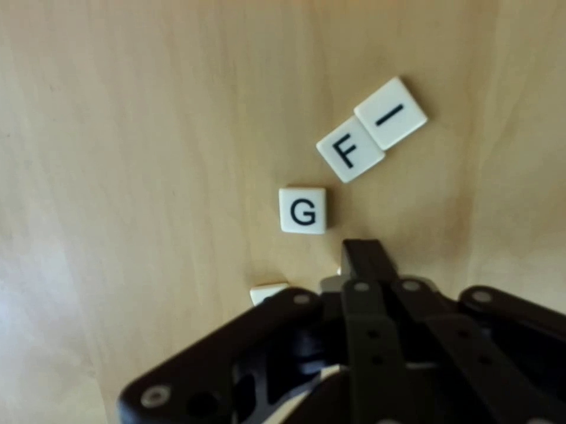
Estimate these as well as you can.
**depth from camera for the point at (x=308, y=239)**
The distance between the camera and the point at (x=308, y=239) comes out to 7 inches.

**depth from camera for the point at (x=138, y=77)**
The distance between the camera and the point at (x=138, y=77) comes out to 7 inches.

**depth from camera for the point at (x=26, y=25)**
The distance between the camera and the point at (x=26, y=25) comes out to 7 inches.

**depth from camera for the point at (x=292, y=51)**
The distance between the camera and the point at (x=292, y=51) comes out to 6 inches.

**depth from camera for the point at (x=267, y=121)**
The distance between the camera and the point at (x=267, y=121) comes out to 7 inches.

